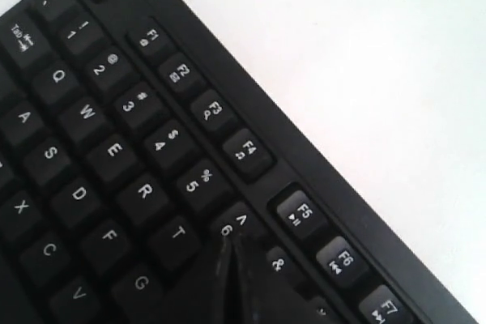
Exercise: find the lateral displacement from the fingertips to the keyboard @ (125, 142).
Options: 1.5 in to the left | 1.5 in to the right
1.5 in to the left
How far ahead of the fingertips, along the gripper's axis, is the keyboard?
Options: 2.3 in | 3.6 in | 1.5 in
1.5 in
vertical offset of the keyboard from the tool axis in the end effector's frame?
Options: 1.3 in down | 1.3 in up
1.3 in up
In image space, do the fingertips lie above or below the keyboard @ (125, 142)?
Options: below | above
below
